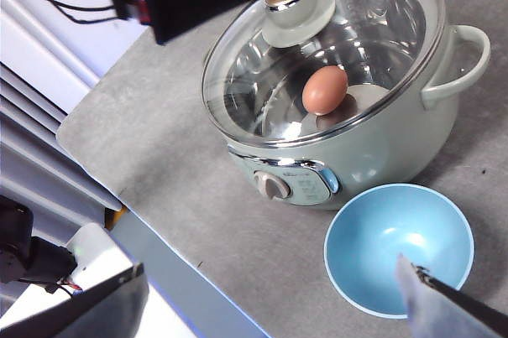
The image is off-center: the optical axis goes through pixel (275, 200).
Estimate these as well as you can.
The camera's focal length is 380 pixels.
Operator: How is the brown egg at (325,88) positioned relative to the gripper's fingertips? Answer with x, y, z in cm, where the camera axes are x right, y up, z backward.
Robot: (5.2, 14.2, -25.8)
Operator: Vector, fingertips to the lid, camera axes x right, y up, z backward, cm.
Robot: (11.6, 19.9, -28.1)
